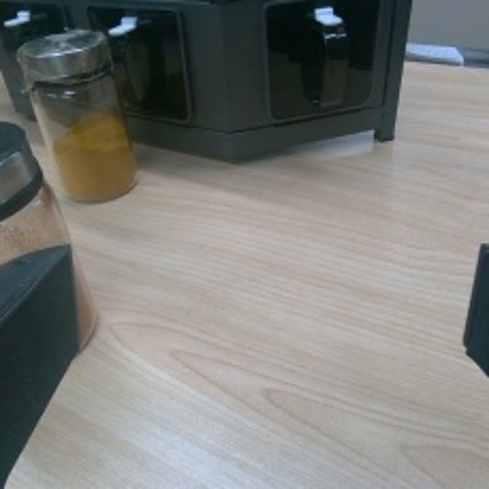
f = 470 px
[request] What does the spice jar at column 65, row 58 measure lengthwise in millimeters? Answer in a sentence.
[reply] It measures roughly 117mm.
[request] check: width of the spice jar at column 65, row 58 < 30mm? Return a boolean.
[reply] False
